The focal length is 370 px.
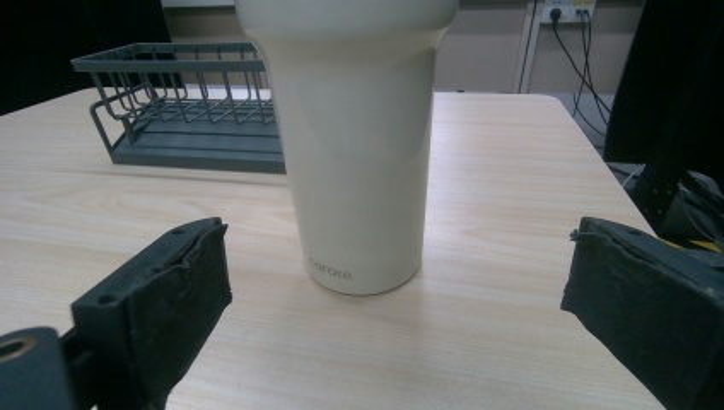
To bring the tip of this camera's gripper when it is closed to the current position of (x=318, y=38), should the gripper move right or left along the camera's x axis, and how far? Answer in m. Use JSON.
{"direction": "left", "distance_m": 0.025}

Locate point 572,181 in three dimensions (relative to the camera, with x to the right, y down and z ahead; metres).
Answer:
(0.184, -0.020, 0.322)

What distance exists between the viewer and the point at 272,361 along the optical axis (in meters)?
0.19

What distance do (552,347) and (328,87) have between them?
16.6 centimetres

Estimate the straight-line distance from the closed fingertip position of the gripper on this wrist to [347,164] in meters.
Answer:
0.07

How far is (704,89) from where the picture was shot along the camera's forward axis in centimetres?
106.6

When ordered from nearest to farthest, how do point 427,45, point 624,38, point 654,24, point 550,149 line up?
point 427,45 < point 550,149 < point 654,24 < point 624,38

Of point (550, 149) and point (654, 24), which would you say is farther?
point (654, 24)

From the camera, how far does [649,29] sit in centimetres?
114.0

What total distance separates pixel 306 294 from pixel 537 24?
158.2cm

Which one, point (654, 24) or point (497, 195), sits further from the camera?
point (654, 24)

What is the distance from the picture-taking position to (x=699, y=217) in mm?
1248

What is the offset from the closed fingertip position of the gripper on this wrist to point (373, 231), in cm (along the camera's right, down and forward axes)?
(-0.3, 0.7, 8.1)

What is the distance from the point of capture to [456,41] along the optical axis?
153.6cm

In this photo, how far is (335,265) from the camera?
208 mm

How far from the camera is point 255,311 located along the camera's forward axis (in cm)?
21.5

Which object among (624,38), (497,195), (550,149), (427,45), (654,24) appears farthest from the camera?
(624,38)

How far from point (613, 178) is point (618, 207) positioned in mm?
51

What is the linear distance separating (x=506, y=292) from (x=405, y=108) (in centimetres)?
12.7

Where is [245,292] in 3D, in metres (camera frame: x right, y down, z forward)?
(-0.071, 0.054, 0.227)

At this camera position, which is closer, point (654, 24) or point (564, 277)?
point (564, 277)

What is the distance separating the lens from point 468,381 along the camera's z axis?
0.566ft

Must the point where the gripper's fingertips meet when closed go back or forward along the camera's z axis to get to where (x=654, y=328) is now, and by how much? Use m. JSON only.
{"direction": "back", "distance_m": 0.044}

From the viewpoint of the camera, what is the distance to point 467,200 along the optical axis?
0.30 m

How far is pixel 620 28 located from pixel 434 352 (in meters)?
1.67

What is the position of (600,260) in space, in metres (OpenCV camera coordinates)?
(0.051, 0.012, 0.079)

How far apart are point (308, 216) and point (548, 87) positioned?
64.82 inches
